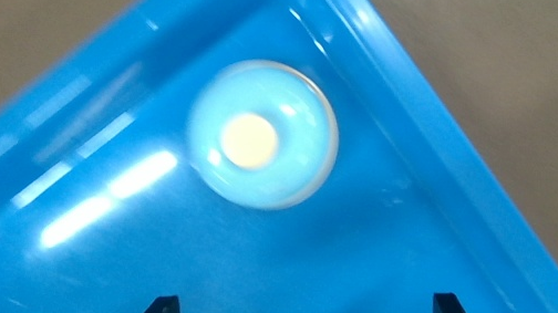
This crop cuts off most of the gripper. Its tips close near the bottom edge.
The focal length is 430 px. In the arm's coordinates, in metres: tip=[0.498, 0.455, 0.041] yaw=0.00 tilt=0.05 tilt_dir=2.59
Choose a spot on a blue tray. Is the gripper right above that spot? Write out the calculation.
Blue tray: pixel (306, 296)
Going straight down, the gripper lands at: (314, 263)
Offset right in the image ≈ -0.004 m
Offset up in the image ≈ -0.017 m
Image right, in the arm's axes = (cos(yaw), sin(yaw)) = (cos(0.00), sin(0.00)) = (1.000, 0.000)
Image up, in the arm's axes = (-sin(yaw), cos(yaw)) = (0.000, 1.000)
Move = offset right × image right + offset up × image up = -0.004 × (1.000, 0.000) + (-0.017) × (0.000, 1.000) = (-0.004, -0.017) m
New position = tip + move = (0.498, 0.455) + (-0.004, -0.017) = (0.494, 0.438) m
Distance to move = √((-0.004)² + (-0.017)²) = 0.017 m
Lined up (within 0.02 m)? 0.017 < 0.02, so yes
